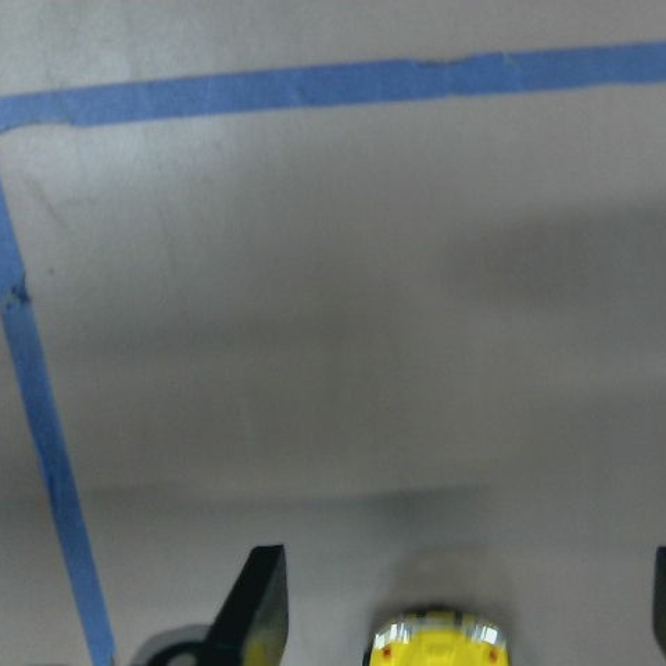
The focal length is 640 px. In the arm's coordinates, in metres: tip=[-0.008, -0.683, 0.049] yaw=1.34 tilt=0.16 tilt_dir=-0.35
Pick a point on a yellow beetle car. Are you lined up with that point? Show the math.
Yellow beetle car: at (426, 637)
Spot straight below the gripper: (456, 468)
Offset right in the image ≈ -0.010 m
Offset up in the image ≈ -0.055 m
Image right, in the arm's axes = (cos(yaw), sin(yaw)) = (cos(1.34), sin(1.34)) = (0.229, 0.973)
Image up, in the arm's axes = (-sin(yaw), cos(yaw)) = (-0.973, 0.229)
Move = offset right * image right + offset up * image up = -0.010 * (0.229, 0.973) + (-0.055) * (-0.973, 0.229) = (0.051, -0.022) m
Goal = tip + move = (-0.008, -0.683) + (0.051, -0.022) = (0.043, -0.705) m
Length of the move = sqrt(0.051^2 + (-0.022)^2) = 0.056 m
Lined up (within 0.02 m)? 0.056 >= 0.02, so no
